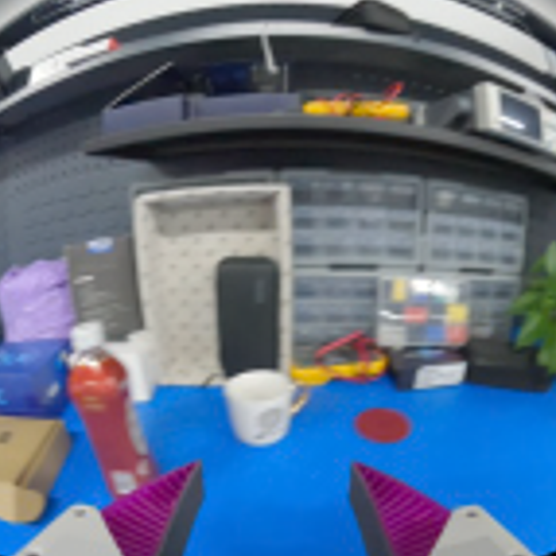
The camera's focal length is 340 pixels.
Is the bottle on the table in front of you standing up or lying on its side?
The bottle is standing upright.
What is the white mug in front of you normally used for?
Drinking hot beverages.
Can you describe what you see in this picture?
I see my gripper over a blue work surface with a mug, a bottle of red liquid, a red disc and various boxes, with storage drawers and a shelf behind them.
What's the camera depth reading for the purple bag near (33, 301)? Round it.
~57 centimetres
